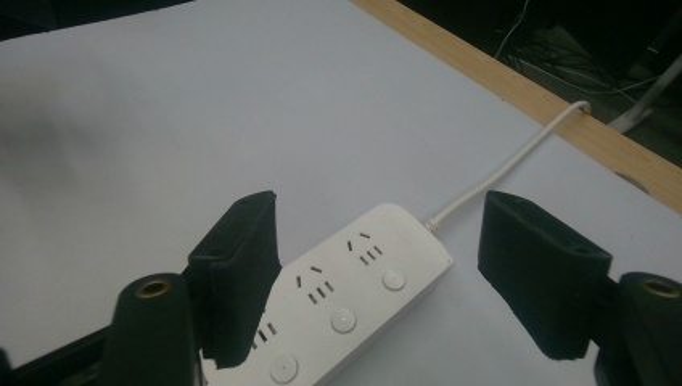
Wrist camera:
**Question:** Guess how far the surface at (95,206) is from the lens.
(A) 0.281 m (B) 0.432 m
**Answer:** A

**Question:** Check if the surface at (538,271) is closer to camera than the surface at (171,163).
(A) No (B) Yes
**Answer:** B

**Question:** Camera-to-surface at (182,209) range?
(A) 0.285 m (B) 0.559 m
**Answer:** A

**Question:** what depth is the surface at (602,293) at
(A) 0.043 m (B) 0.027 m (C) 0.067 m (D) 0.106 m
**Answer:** C

